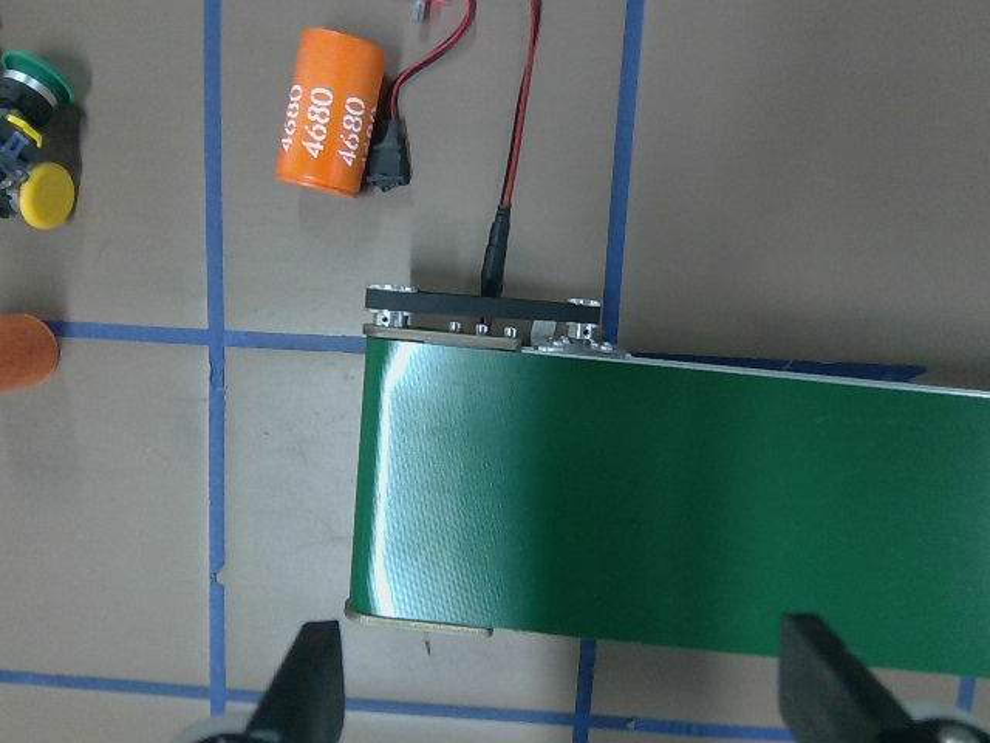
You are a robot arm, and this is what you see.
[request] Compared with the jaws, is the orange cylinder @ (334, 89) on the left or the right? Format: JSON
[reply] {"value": "left"}
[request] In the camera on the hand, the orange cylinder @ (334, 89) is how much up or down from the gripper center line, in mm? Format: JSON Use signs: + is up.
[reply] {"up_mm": 181}
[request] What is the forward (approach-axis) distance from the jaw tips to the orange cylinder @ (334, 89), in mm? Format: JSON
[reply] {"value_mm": 236}
